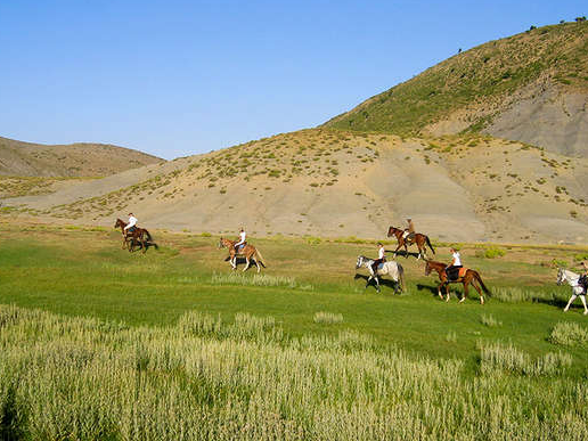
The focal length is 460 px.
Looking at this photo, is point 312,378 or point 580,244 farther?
point 580,244

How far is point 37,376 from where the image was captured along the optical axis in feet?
28.2

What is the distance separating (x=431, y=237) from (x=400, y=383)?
49679mm

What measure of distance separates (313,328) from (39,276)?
16.6 metres

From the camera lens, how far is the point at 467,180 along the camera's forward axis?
7681cm

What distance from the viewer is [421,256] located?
111ft

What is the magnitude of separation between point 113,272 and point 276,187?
157 ft

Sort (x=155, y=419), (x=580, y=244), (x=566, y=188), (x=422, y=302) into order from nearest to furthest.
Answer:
(x=155, y=419) < (x=422, y=302) < (x=580, y=244) < (x=566, y=188)

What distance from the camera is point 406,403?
28.2 feet

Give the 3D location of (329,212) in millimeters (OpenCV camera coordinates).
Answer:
(5205, -1148, 66530)

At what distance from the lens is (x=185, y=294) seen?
72.3ft

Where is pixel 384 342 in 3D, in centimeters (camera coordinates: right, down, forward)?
(278, 374, 1407)

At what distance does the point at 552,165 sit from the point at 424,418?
80.7 meters

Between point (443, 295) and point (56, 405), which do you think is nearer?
point (56, 405)

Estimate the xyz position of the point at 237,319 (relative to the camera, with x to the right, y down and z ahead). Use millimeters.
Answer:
(-1958, 3446, 15971)

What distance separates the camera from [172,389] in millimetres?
8130

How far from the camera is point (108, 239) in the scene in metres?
37.8

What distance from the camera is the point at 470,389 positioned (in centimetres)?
971

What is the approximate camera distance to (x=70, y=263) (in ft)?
96.5

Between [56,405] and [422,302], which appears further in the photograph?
[422,302]

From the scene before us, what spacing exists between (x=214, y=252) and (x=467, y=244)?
96.9 ft

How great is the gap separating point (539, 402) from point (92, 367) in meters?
8.91

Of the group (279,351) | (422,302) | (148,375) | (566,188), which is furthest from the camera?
(566,188)
